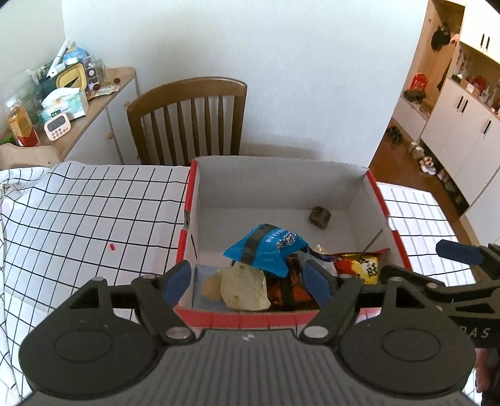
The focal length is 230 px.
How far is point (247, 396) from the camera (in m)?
0.04
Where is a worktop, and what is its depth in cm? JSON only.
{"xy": [78, 218], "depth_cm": 35.9}
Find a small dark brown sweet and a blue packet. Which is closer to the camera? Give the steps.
Small dark brown sweet: at (319, 215), depth: about 38.2 cm
Blue packet: at (266, 246), depth: about 23.6 cm
Comparison: 23.6 < 38.2
Closer: blue packet
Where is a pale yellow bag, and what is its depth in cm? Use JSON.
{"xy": [244, 287], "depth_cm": 24.6}
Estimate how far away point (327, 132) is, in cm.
112.7
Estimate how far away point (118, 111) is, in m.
0.73
